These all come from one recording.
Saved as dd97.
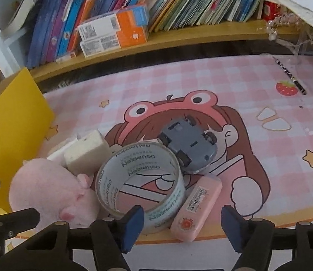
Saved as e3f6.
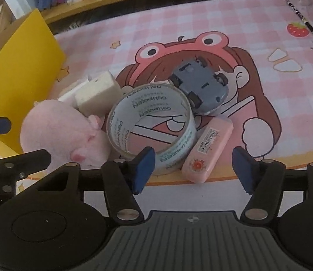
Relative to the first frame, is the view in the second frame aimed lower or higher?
Lower.

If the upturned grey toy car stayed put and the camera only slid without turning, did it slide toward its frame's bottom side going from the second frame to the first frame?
No.

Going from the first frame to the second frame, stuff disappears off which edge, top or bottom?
Top.

